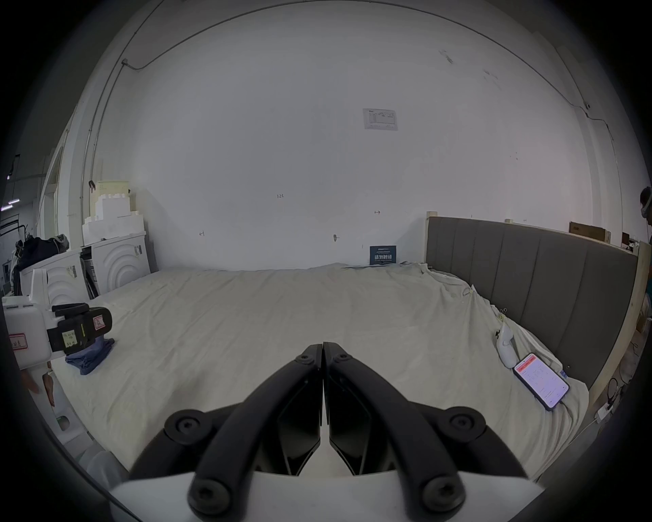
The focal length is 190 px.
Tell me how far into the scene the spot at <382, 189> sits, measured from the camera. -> 1129 mm
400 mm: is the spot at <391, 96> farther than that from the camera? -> yep
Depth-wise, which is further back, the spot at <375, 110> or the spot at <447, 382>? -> the spot at <375, 110>
